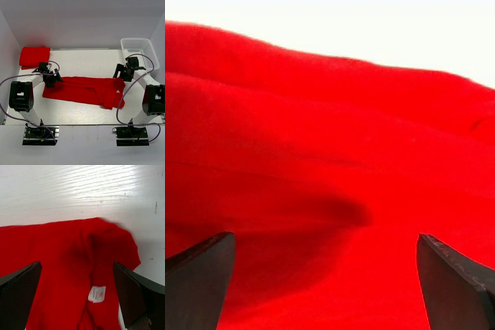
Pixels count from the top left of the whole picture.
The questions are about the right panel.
Operator: From the fingertips, how far forward (along the gripper axis) is the red cloth seen at column 325, row 184?
Robot: 24 mm
